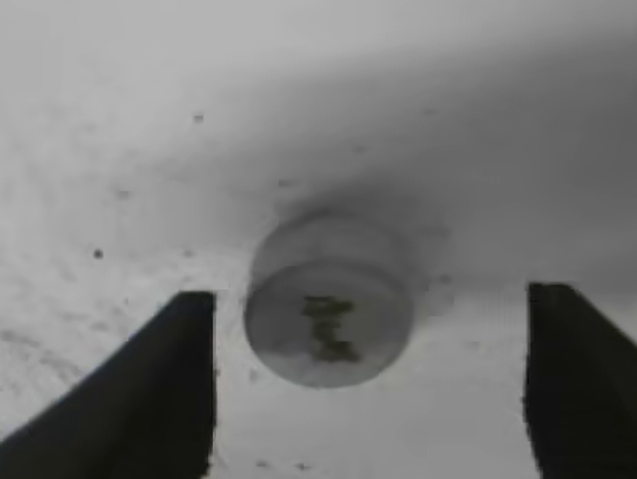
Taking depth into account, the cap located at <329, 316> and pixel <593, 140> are 5.0 centimeters apart.
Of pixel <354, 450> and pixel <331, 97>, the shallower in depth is pixel <331, 97>.
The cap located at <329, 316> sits 12.5 centimeters from the camera.
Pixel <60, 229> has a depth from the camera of 13.4 centimeters.
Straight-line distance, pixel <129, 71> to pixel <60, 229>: 3.3 centimeters.
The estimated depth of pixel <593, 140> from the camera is 11.5 centimeters.
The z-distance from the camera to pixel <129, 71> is 11.6 centimeters.
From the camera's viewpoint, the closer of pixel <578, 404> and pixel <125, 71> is pixel <578, 404>.
